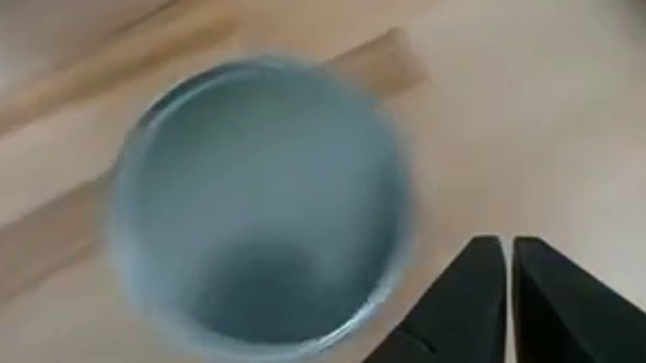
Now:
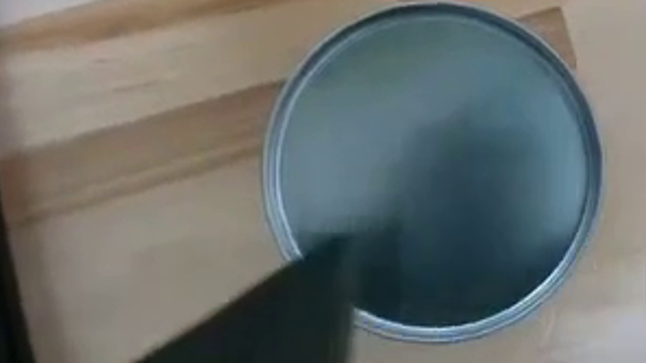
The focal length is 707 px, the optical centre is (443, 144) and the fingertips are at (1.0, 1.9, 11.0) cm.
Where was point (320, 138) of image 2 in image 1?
[166, 205]
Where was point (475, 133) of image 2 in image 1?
[300, 174]
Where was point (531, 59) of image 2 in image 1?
[330, 97]
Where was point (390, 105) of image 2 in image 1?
[220, 162]
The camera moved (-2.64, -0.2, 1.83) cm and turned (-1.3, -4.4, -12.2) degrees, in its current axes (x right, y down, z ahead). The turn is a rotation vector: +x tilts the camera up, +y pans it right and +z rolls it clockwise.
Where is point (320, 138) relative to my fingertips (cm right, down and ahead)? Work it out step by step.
In image 1: (166, 205)
Lens distortion: small
Corrected for the turn = (166, 205) rotated by (1.3, 4.4, 12.2) degrees = (222, 135)
Parallax in x = 222 - 320 = -98 px
Pixels from centre = 222 - 443 = -221 px
Depth = (focal length * move right - pixels from centre * move ahead) / parallax = (707 * (-2.64) - (-221) * 1.83) / (-98) = (-1866.48 - (-404.43)) / (-98) = -1462.05 / (-98) = 14.9 cm
Right of the camera = (x - centre x) * depth / focal length = (320 - 443) * 14.9 / 707 = -2.6 cm
Down from the camera = (y - centre y) * depth / focal length = (138 - 144) * 14.9 / 707 = -0.1 cm
Offset = (right, down, depth) - fingertips = (-2.6, -0.1, 14.9) - (1.0, 1.9, 11.0) = (-3.6, -2.0, 3.9) cm
Between the fingers? no
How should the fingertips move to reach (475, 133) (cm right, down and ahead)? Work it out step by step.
In image 1: (300, 174)
Lens distortion: small
Corrected for the turn = (300, 174) rotated by (1.3, 4.4, 12.2) degrees = (354, 133)
Parallax in x = 354 - 475 = -121 px
Pixels from centre = 354 - 443 = -89 px
Depth = (focal length * move right - pixels from centre * move ahead) / parallax = (707 * (-2.64) - (-89) * 1.83) / (-121) = (-1866.48 - (-162.87)) / (-121) = -1703.61 / (-121) = 14.1 cm
Right of the camera = (x - centre x) * depth / focal length = (475 - 443) * 14.1 / 707 = 0.6 cm
Down from the camera = (y - centre y) * depth / focal length = (133 - 144) * 14.1 / 707 = -0.2 cm
Offset = (right, down, depth) - fingertips = (0.6, -0.2, 14.1) - (1.0, 1.9, 11.0) = (-0.4, -2.1, 3.1) cm
Between the fingers? no
